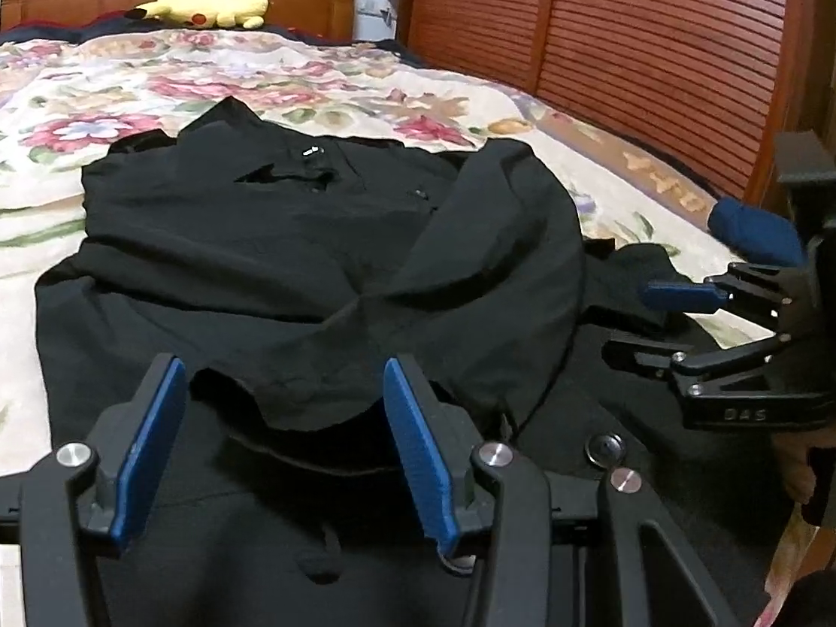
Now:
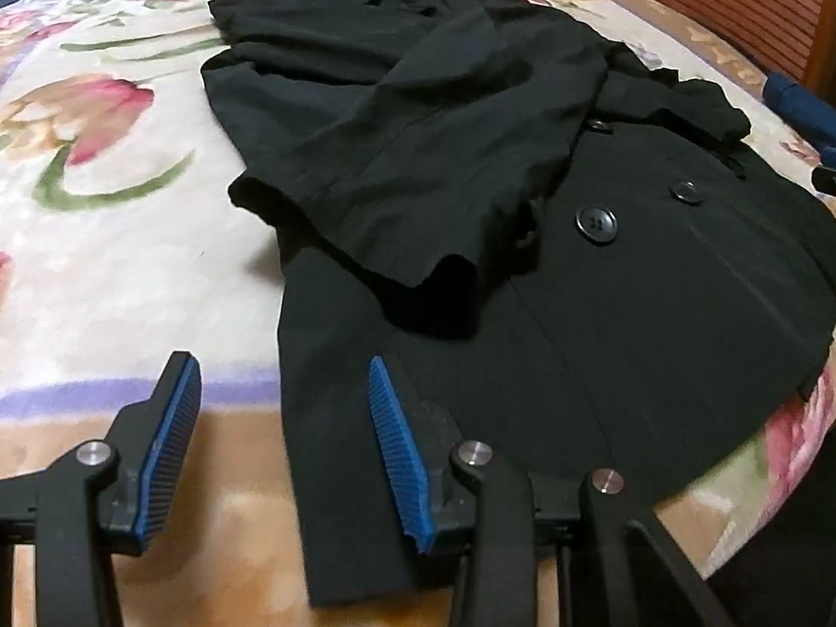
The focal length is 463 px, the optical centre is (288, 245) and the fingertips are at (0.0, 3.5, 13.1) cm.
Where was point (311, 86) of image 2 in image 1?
[153, 316]
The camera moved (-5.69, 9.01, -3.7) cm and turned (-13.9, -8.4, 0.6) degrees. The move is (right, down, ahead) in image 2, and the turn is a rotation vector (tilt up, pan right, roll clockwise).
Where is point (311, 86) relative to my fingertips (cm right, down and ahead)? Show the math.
In image 1: (153, 316)
Lens distortion: too large to triangulate
Estimated depth: about 30.7 cm
Right of the camera: about 1.6 cm
Down from the camera: about -11.1 cm
From the fingertips = (right, down, depth) - fingertips = (1.6, -11.1, 30.7) - (0.0, 3.5, 13.1) = (1.6, -14.6, 17.6) cm
Is that point where the fingertips would close? no
